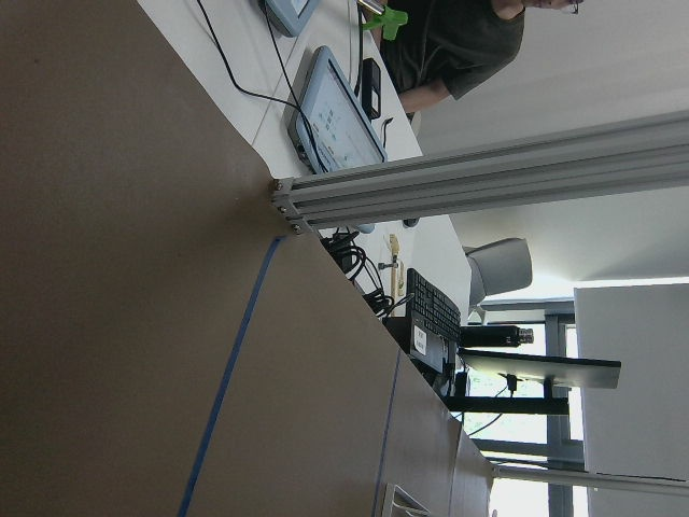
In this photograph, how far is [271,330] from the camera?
54.3cm

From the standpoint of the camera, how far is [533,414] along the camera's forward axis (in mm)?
1236

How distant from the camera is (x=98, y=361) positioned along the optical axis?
35.6 centimetres

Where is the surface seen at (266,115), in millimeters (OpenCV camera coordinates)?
(-117, -218, 748)

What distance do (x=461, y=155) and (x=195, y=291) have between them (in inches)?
10.63

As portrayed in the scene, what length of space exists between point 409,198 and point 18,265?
1.100 ft

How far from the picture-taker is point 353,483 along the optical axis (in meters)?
0.687

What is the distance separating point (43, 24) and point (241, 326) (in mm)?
296

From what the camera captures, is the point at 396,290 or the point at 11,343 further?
the point at 396,290

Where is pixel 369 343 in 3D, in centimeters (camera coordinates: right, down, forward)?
(3.8, 12.5, 76.7)

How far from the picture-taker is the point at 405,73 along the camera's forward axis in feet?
5.134

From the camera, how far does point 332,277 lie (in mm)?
673

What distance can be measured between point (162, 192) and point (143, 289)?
8.3cm

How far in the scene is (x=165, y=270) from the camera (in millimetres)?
417

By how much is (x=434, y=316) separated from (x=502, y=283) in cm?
127.7

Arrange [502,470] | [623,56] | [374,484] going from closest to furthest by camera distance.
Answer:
[374,484]
[502,470]
[623,56]

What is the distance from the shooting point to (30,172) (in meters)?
0.322

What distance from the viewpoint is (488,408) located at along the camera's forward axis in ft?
4.194

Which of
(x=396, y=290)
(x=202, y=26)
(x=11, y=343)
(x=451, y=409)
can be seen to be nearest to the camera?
(x=11, y=343)

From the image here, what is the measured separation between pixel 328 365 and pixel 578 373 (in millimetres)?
672

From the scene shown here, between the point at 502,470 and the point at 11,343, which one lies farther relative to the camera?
the point at 502,470

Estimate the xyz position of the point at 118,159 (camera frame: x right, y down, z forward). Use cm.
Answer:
(-17.3, -7.8, 38.3)
